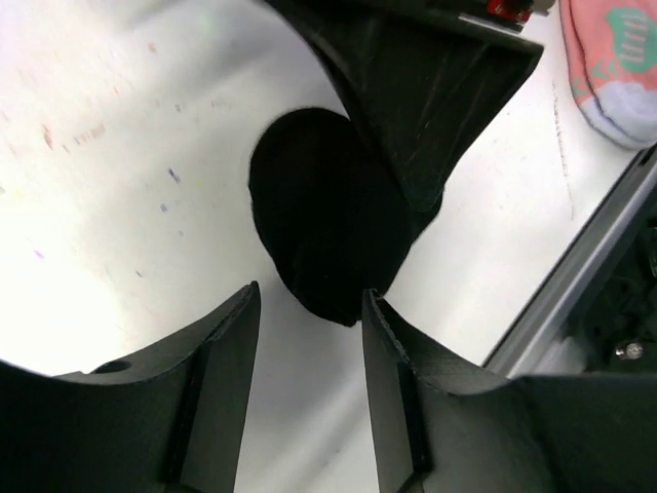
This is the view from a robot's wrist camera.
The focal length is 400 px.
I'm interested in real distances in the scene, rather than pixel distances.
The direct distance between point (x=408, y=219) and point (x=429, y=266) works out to 42 mm.
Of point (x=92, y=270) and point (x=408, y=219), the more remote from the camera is point (x=408, y=219).
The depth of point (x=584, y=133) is 284 mm.
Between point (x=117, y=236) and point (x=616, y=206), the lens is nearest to point (x=117, y=236).
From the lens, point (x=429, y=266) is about 223 mm away.
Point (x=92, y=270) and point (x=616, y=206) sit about 326 mm from each other.
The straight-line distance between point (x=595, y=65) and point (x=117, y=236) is 320 mm.
